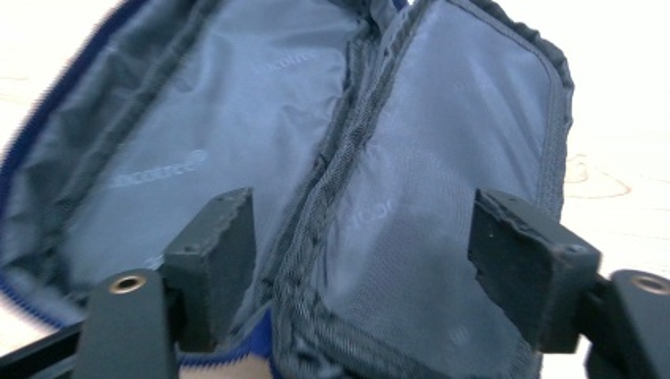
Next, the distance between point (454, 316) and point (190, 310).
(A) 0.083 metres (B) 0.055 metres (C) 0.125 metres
A
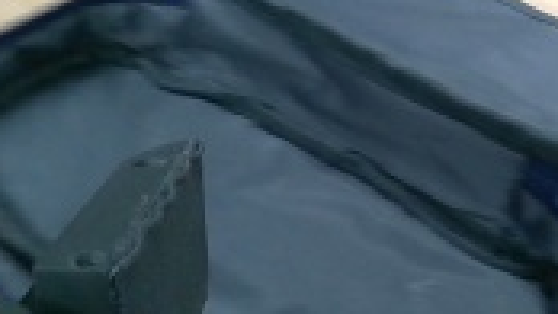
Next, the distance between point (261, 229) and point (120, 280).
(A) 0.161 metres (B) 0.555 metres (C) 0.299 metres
A
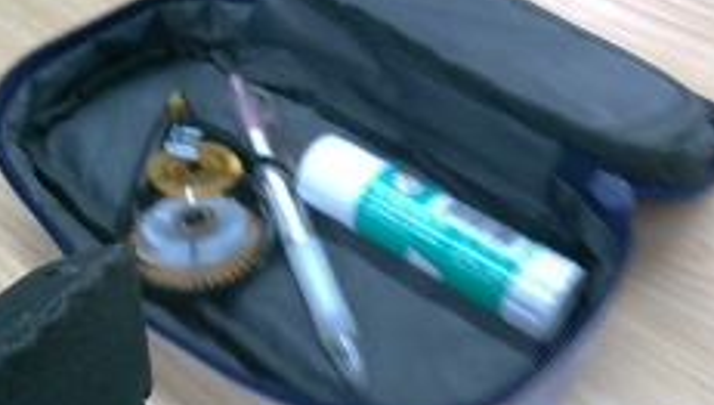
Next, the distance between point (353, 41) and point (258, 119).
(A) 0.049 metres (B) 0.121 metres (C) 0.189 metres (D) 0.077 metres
A
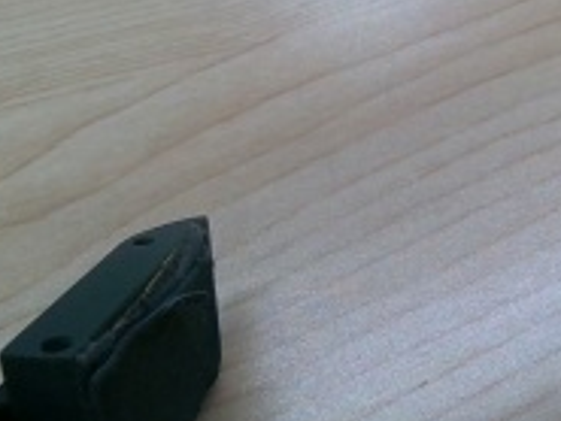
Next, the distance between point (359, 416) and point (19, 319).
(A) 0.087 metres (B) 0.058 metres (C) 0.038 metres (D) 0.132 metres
B
